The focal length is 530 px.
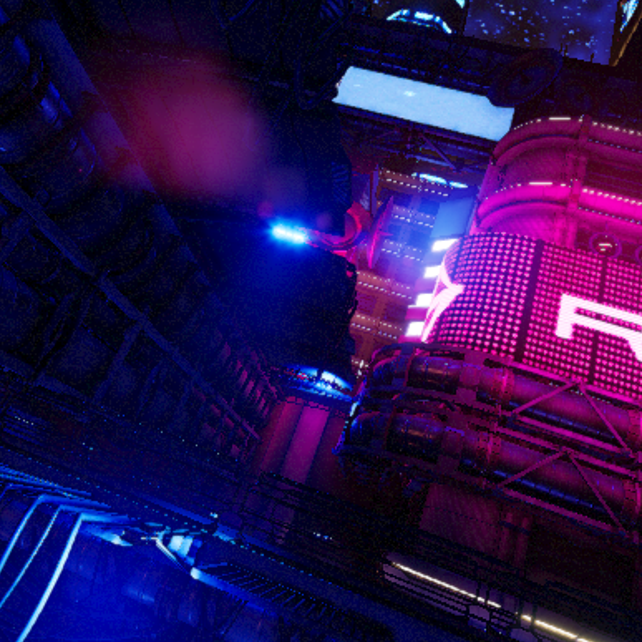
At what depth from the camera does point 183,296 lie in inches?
615

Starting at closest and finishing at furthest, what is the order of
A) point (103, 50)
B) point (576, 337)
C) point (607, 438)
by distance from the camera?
point (103, 50), point (607, 438), point (576, 337)

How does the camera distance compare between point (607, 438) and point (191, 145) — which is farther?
point (607, 438)

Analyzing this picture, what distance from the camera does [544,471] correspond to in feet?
62.5

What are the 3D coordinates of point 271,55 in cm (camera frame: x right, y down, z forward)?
(-47, -249, 466)

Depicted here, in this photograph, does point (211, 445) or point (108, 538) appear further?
point (211, 445)

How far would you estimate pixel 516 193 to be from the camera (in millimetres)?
27025

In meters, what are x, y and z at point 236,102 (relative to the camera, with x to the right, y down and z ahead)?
(-1.39, -3.61, 8.33)

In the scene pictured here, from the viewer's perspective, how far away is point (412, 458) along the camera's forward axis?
20.0 metres

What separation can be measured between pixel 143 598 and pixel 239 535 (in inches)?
95.0

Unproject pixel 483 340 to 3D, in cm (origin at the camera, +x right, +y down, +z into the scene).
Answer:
(697, 72, 2278)

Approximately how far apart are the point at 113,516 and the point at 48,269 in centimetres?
512

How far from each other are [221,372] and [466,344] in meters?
10.3

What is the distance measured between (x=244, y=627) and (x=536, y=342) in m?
16.3

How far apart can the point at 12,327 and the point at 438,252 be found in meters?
36.0

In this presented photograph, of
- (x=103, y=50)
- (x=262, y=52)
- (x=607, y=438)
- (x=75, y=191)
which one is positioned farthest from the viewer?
(x=607, y=438)

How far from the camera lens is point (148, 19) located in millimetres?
7589

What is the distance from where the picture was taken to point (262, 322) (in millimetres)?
19916

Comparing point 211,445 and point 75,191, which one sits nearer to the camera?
point 75,191

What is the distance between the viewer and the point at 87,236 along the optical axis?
11.1 metres

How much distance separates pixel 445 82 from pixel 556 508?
31.4 m

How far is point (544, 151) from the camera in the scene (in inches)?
1114

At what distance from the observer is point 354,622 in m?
9.03
